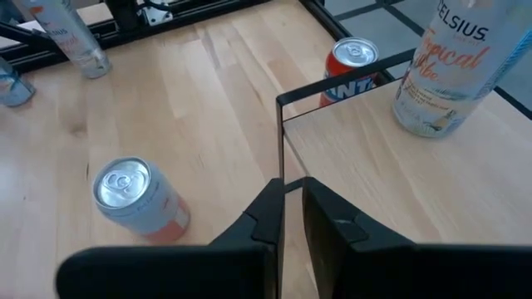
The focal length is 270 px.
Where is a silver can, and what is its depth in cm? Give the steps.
Location: (61, 23)
Opposite edges: (57, 42), (82, 21)
Span in the image = sqrt((82 - 57)^2 + (42 - 21)^2) = 33 px
True span: about 5.4 cm
Depth = focal length * true span / span in the image = 270 * 5.4 / 33 = 44.2 cm
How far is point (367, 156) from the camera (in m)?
0.223
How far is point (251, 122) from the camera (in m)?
0.431
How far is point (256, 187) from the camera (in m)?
0.371
